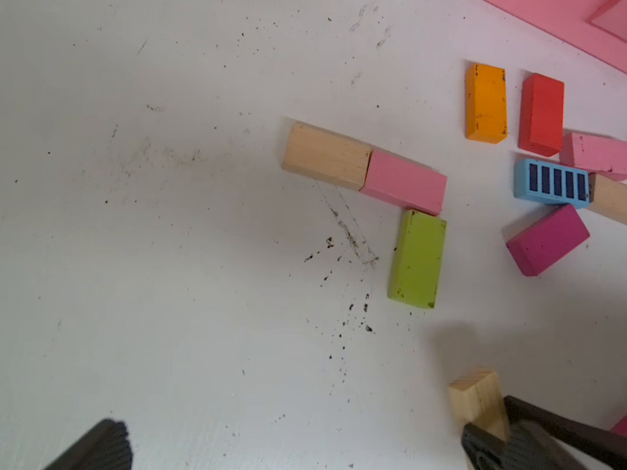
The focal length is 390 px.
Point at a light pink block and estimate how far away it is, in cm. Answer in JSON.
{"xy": [401, 182], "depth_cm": 27.9}
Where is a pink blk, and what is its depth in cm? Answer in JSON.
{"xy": [552, 237], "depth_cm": 29.4}
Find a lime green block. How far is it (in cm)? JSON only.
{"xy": [416, 264], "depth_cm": 26.8}
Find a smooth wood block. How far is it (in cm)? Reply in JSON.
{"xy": [323, 155], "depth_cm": 27.3}
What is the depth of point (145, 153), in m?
0.26
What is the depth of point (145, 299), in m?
0.24
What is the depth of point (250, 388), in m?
0.25
